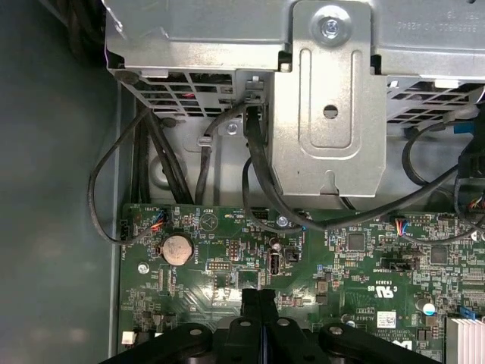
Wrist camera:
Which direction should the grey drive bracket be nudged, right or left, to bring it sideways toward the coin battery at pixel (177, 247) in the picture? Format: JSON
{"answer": "left"}

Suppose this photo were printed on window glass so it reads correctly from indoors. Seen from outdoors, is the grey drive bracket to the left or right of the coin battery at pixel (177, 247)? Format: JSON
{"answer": "left"}

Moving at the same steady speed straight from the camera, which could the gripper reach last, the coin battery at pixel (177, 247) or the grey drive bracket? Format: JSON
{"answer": "the coin battery"}

